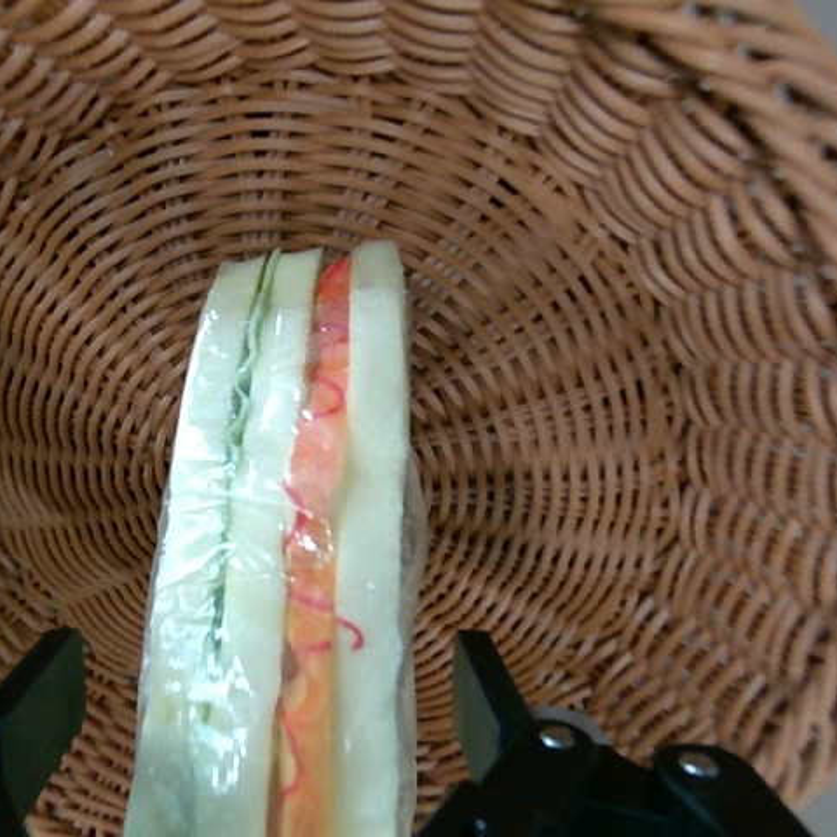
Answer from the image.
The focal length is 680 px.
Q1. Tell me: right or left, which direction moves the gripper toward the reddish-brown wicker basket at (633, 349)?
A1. Right

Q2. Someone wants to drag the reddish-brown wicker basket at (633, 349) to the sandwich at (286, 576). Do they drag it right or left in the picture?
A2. Left

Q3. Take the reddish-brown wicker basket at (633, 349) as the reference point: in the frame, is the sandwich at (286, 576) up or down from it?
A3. Down

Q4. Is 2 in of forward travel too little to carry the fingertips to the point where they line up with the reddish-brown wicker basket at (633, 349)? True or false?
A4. False

